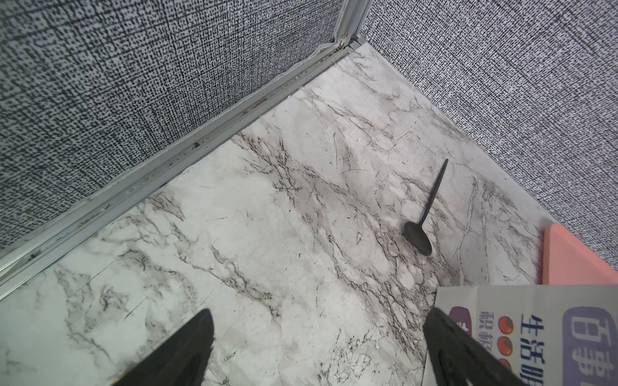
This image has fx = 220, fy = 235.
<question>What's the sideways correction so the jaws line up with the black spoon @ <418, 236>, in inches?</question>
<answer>5.8 right</answer>
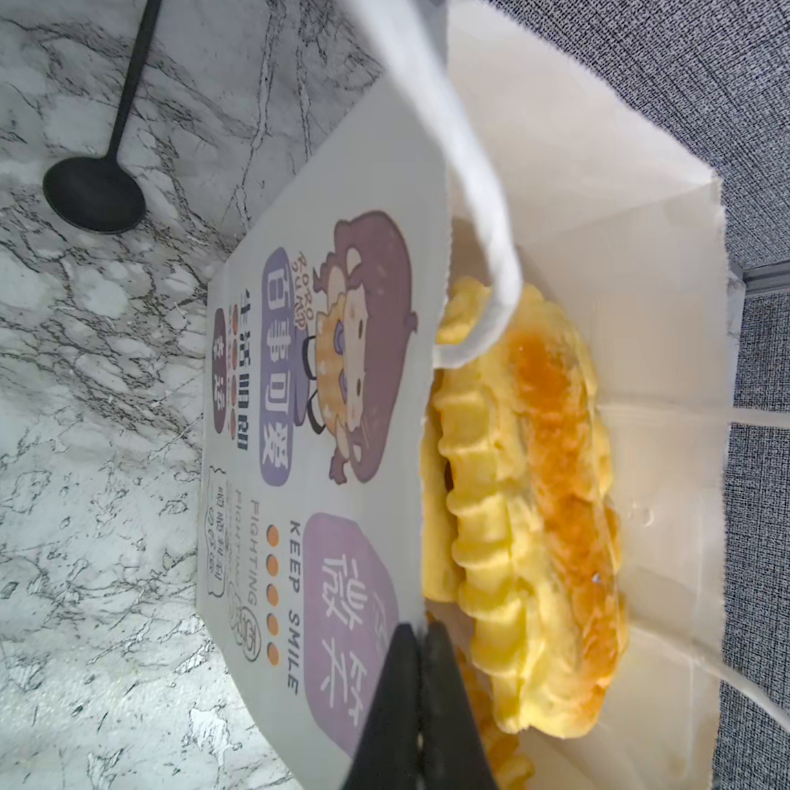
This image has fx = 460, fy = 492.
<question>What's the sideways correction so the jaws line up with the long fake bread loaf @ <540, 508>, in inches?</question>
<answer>1.6 right</answer>
